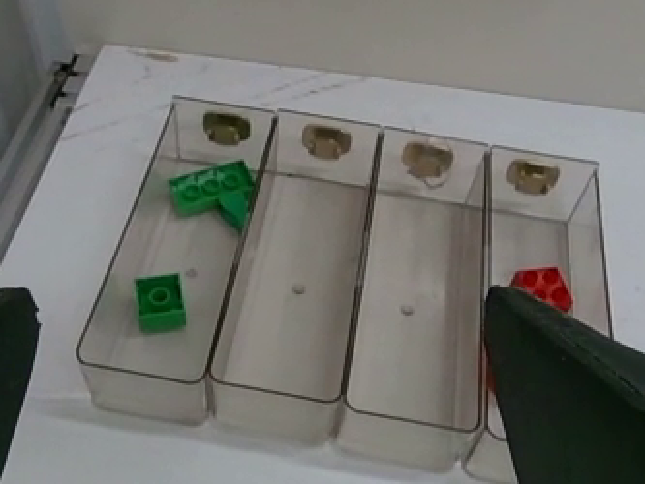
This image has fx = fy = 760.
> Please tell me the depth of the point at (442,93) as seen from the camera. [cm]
It's about 68.6 centimetres away.
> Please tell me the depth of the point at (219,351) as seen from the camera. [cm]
It's about 46.1 centimetres away.
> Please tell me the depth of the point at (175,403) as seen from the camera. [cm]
It's about 45.3 centimetres away.
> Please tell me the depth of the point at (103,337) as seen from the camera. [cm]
It's about 47.6 centimetres away.
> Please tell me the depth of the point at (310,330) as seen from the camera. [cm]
It's about 52.4 centimetres away.
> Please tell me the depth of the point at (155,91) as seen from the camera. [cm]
It's about 65.9 centimetres away.
